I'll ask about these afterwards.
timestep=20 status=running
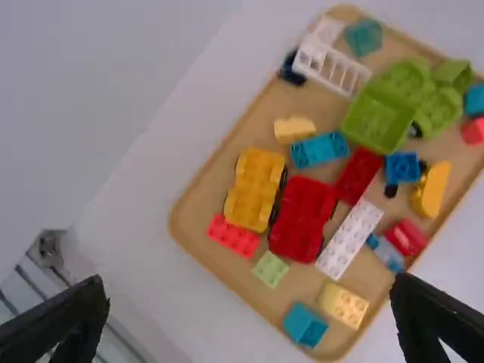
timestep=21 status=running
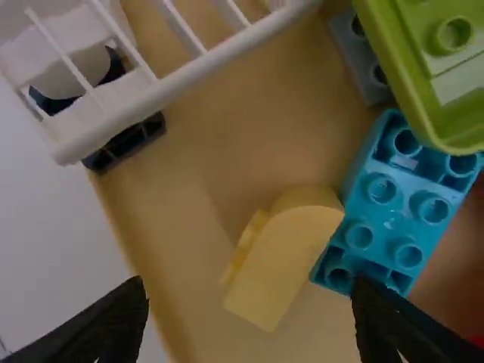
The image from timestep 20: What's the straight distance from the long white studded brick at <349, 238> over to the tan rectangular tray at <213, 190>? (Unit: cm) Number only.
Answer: 17.9
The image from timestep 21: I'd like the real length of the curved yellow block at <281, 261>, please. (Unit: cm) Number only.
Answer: 5.5
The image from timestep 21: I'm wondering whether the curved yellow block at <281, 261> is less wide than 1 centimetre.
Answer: No
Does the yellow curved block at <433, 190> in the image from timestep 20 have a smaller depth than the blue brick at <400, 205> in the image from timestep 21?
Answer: No
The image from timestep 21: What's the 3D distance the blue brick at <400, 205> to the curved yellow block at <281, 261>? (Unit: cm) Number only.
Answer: 4.3
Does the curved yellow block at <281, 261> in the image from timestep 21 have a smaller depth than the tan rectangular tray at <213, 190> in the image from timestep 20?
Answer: Yes
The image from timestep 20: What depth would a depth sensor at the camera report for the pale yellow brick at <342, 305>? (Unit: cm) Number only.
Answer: 32.8
